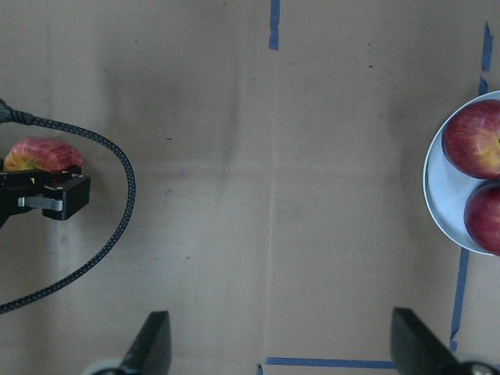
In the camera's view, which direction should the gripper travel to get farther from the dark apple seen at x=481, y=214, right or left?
Left

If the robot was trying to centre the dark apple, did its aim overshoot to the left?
Yes

